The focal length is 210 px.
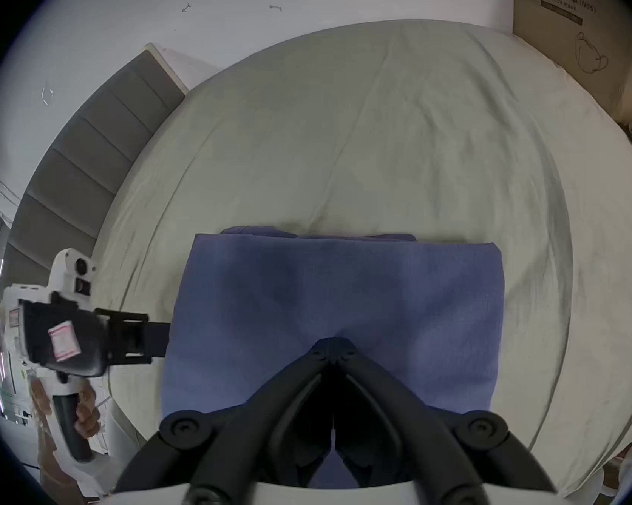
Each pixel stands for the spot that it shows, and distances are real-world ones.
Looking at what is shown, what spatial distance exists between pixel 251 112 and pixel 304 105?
110 mm

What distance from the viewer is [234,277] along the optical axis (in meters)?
0.136

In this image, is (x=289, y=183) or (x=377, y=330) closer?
(x=377, y=330)

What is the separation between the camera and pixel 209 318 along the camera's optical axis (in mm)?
132

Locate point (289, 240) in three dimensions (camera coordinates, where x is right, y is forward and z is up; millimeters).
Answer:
(-17, 136, 8)

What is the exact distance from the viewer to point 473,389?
80 millimetres

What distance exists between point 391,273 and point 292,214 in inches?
4.08

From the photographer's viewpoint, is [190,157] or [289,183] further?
[190,157]

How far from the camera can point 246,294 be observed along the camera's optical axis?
13.1 centimetres

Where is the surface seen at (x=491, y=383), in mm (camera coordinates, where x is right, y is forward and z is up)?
(98, 79, -76)

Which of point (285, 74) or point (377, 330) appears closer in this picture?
point (377, 330)

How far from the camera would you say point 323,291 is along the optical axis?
0.120m

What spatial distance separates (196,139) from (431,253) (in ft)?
1.457

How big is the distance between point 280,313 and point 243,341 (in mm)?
31

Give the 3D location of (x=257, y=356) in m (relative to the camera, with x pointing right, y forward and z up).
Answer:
(-0.036, 0.117, -0.062)

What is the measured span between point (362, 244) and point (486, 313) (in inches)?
3.32

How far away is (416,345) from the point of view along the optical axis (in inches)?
3.87

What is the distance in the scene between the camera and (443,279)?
103 mm

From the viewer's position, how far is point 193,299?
0.140 metres

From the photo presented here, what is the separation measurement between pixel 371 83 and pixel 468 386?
0.348 meters

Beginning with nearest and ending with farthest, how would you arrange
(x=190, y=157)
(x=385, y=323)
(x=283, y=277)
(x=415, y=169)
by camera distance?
(x=385, y=323)
(x=283, y=277)
(x=415, y=169)
(x=190, y=157)

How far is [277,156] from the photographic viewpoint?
0.224 meters

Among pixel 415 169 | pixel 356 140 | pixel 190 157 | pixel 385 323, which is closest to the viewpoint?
pixel 385 323
